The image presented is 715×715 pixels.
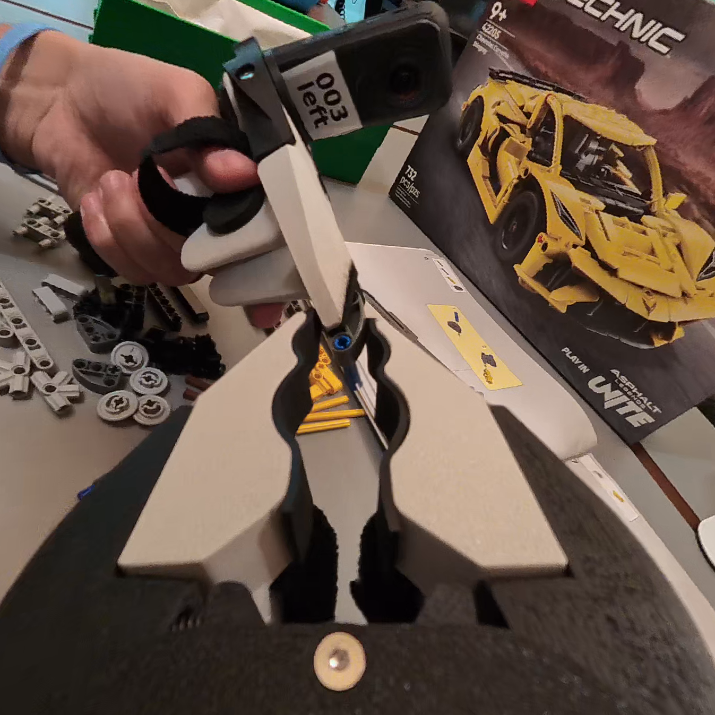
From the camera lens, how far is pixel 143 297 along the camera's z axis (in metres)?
0.261

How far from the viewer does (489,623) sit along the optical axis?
6.2cm

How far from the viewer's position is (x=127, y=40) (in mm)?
349

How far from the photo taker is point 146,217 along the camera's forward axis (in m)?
0.183

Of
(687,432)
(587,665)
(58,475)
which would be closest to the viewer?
(587,665)

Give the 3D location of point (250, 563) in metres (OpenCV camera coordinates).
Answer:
(-0.017, 0.032, 0.066)

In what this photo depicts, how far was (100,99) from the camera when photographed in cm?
19.6

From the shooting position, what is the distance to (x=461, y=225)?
18.54 inches

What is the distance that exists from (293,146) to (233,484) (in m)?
0.115

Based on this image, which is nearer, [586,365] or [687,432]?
[586,365]

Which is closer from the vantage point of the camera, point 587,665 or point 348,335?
point 587,665

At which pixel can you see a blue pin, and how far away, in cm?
(341, 342), 13.0 cm

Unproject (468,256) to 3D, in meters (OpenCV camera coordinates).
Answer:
(0.120, -0.109, 0.471)

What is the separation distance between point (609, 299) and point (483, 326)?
10.6 cm

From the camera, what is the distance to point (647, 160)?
1.123 feet

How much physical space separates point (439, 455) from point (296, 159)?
110 millimetres

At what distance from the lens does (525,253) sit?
0.425 metres

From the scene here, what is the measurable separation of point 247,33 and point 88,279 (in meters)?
0.265
